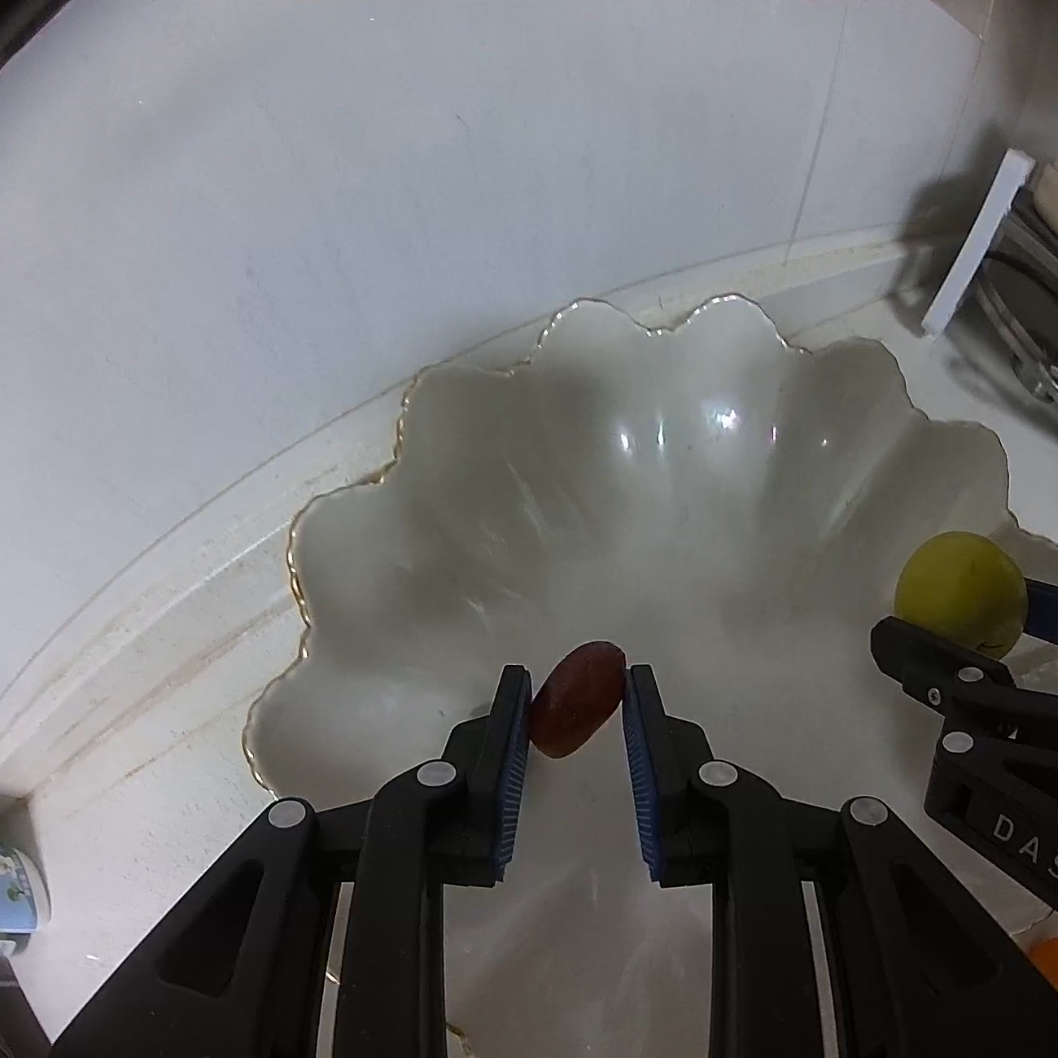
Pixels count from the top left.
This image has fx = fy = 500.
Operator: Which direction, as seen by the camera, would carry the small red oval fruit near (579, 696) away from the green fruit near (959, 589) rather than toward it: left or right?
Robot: Left
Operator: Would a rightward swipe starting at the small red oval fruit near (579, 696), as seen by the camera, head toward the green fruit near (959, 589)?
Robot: Yes
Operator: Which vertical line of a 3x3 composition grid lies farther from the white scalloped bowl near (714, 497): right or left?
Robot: Left
